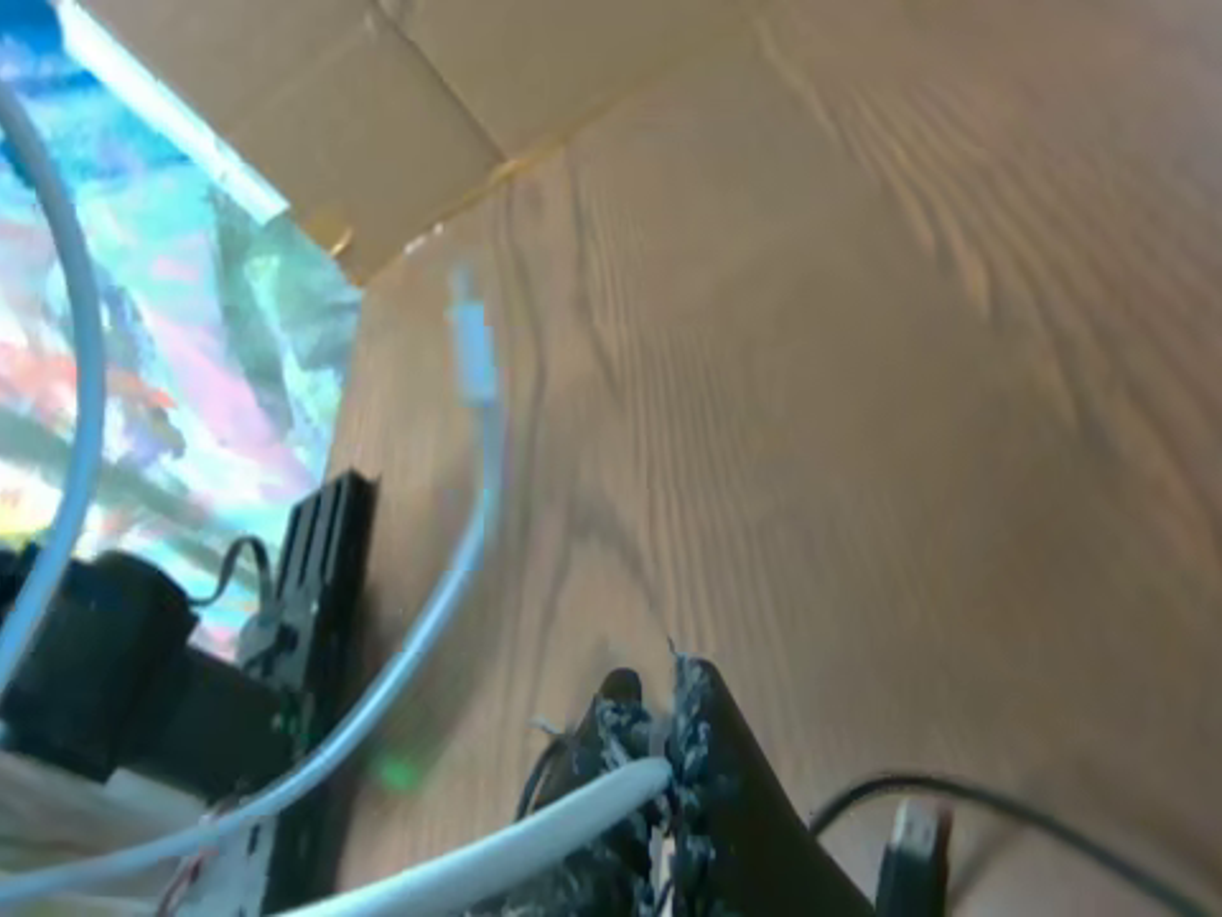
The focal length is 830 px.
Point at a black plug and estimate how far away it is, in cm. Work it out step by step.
Location: (915, 836)
Edges: (885, 856), (949, 862)
Apparent size = √((949 − 885)² + (862 − 856)²) = 64 px
Physical size ≈ 1.8 cm
Distance from the camera = focal length × physical size / apparent size = 830 × 1.8 / 64 = 23.3 cm
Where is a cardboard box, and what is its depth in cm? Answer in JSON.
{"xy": [469, 103], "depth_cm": 77.0}
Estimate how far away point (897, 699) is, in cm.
27.8
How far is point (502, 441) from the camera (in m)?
0.513
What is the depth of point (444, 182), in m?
0.816
